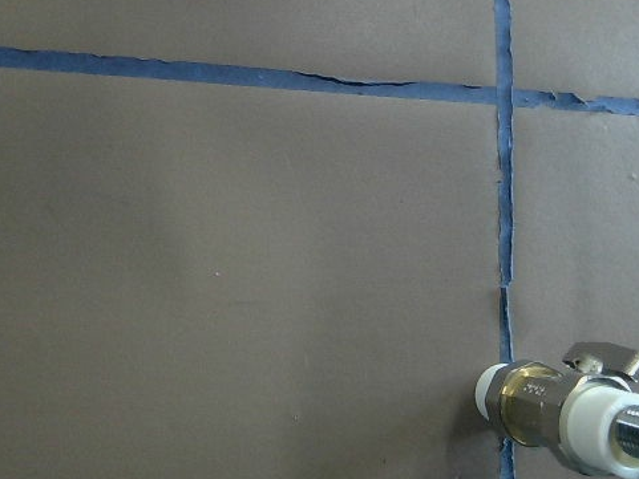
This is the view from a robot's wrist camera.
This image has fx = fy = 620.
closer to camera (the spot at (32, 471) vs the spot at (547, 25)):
the spot at (32, 471)
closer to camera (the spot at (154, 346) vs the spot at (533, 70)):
the spot at (154, 346)
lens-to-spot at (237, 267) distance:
0.306 m
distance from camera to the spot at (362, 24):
0.329 m
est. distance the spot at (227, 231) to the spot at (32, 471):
0.141 m
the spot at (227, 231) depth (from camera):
0.306 m
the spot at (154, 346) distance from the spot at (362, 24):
0.197 m
